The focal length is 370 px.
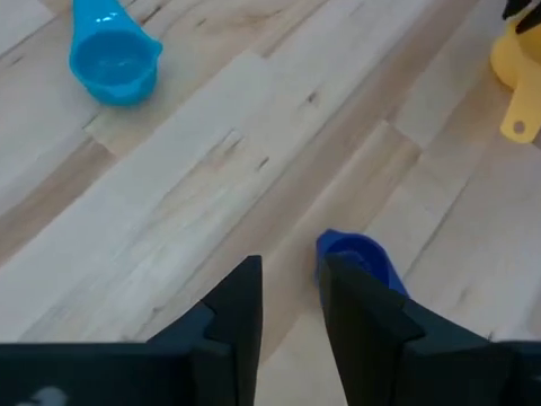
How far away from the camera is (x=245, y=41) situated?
1.080ft

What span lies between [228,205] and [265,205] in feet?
0.092

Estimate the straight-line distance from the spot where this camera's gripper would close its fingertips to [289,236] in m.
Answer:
0.163

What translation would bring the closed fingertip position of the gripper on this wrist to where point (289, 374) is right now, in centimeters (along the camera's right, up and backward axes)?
(0.6, -9.3, -12.8)

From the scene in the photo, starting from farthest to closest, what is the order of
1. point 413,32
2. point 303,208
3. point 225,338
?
point 413,32
point 303,208
point 225,338

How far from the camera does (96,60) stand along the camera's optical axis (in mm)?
269

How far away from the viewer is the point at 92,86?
24.8cm

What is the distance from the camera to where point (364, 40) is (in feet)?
1.178

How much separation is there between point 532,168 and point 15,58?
453 mm

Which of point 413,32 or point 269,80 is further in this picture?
point 413,32

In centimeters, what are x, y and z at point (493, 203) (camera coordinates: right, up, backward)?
(19.1, -0.1, -31.8)

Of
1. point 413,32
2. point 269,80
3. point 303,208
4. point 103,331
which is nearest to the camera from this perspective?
point 103,331

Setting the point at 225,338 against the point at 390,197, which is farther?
the point at 390,197

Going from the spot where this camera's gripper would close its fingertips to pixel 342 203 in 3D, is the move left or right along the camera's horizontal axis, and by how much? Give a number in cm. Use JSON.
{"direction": "right", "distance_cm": 5.0}

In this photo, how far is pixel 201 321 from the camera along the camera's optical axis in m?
0.065

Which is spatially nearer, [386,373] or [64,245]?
[386,373]

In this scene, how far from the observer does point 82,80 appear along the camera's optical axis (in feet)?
0.820

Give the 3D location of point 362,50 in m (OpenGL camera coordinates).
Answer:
(0.088, 0.146, -0.354)

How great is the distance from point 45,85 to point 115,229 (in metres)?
0.132

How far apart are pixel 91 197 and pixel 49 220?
0.102 feet

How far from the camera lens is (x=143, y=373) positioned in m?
0.035

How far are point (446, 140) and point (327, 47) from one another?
13.9 centimetres

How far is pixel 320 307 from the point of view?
25.8 centimetres

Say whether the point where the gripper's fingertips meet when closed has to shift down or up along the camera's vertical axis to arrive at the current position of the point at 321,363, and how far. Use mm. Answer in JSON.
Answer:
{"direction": "down", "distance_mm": 88}

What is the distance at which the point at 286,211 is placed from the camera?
0.279 m

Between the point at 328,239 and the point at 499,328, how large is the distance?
151 mm

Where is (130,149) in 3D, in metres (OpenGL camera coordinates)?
(-0.106, 0.040, -0.271)
